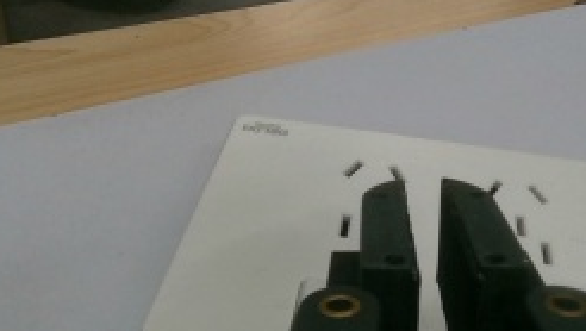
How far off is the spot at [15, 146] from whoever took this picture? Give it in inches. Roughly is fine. roughly 8 inches
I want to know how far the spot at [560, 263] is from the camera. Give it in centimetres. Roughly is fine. roughly 13 centimetres
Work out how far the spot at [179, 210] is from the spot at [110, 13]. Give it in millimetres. roughly 1549 millimetres
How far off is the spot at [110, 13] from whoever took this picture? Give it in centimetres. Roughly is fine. roughly 159 centimetres
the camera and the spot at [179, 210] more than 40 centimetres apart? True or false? false
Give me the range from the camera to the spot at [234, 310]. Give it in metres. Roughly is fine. roughly 0.12 metres
